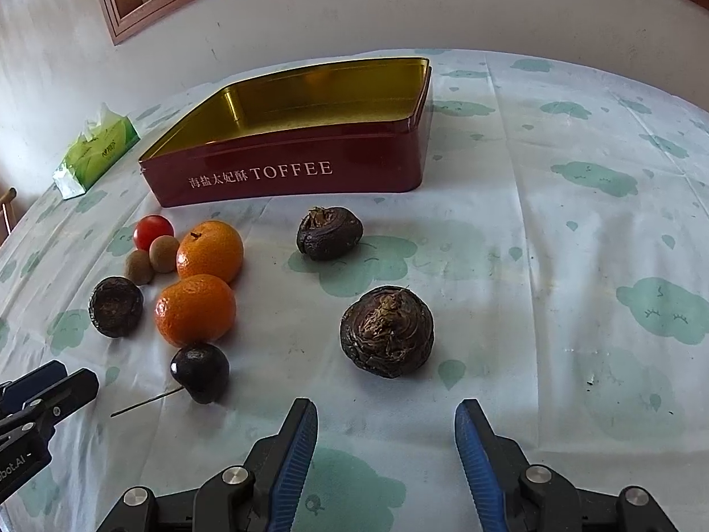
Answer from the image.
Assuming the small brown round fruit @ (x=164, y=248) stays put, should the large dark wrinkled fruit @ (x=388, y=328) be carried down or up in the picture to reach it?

Up.

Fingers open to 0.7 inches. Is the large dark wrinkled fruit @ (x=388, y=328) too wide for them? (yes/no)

Yes.

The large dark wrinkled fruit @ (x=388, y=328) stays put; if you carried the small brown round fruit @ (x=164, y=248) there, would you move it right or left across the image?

Right.

